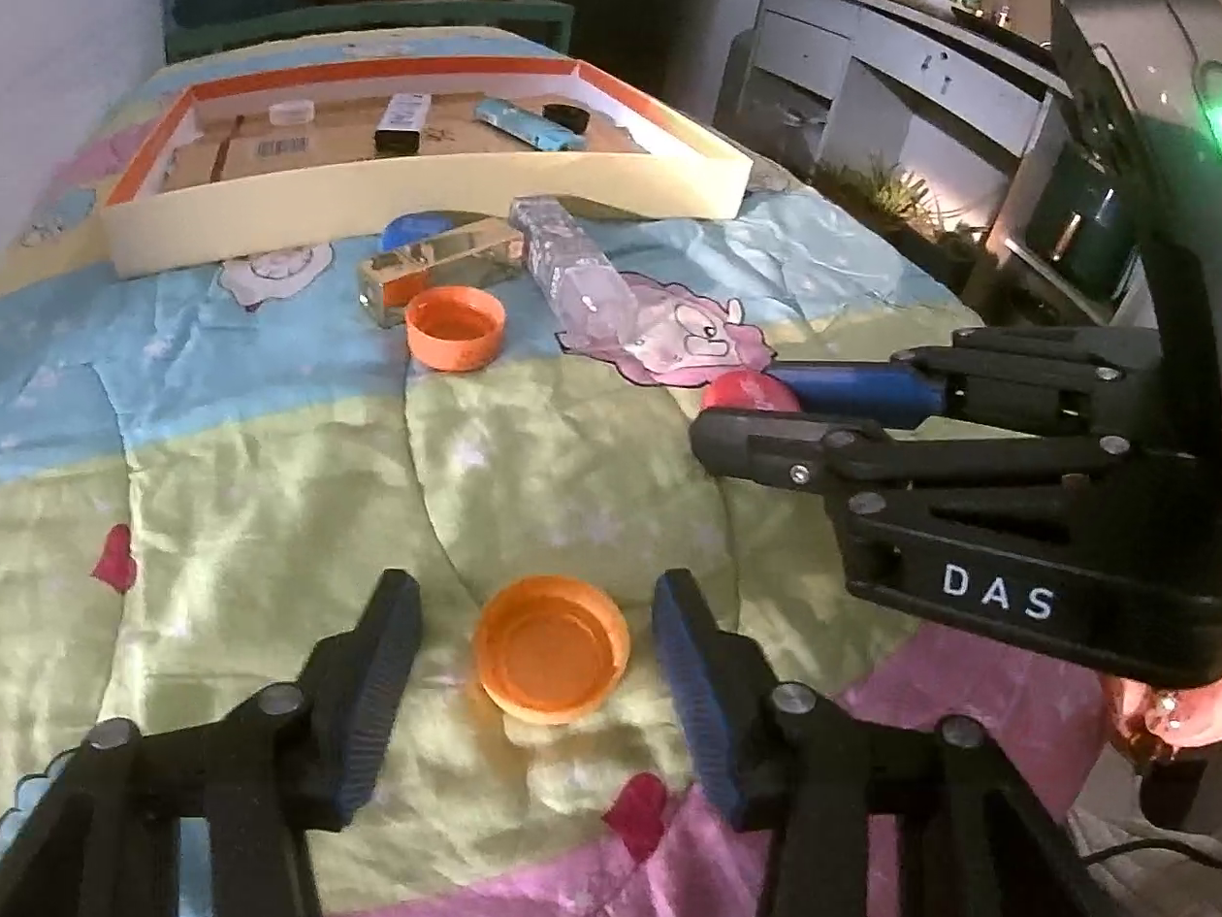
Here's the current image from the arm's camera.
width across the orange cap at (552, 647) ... 0.030m
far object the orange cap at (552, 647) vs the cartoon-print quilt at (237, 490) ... The cartoon-print quilt
